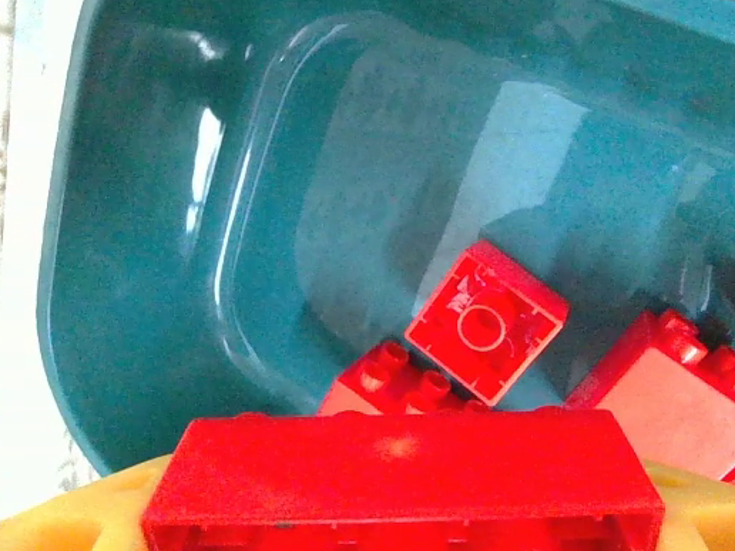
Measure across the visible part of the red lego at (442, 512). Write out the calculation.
Physical size ≈ 5.9 cm
Edge pixels: (146, 512), (663, 512)
Apparent size = 663 - 146 = 517 px
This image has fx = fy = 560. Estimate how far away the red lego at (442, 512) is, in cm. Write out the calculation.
Depth = focal length * physical size / apparent size = 560 * 5.9 / 517 = 6.4 cm
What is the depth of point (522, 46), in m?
0.143
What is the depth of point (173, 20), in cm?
13.4
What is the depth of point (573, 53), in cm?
13.1
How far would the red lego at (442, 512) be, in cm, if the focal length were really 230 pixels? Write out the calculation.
Depth = focal length * physical size / apparent size = 230 * 5.9 / 517 = 2.6 cm
